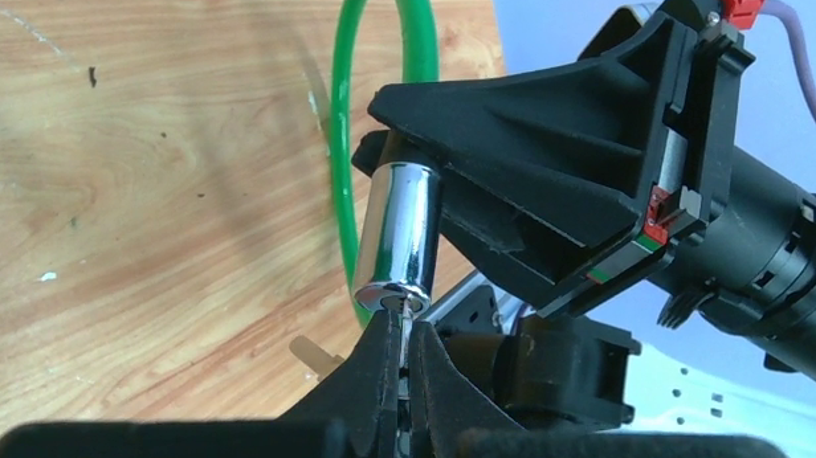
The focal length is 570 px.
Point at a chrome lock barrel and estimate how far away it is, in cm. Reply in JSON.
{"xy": [400, 233], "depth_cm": 15.1}
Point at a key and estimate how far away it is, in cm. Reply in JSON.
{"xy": [403, 315], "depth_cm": 14.2}
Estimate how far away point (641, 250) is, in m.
0.166
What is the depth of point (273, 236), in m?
0.344
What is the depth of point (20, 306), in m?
0.235
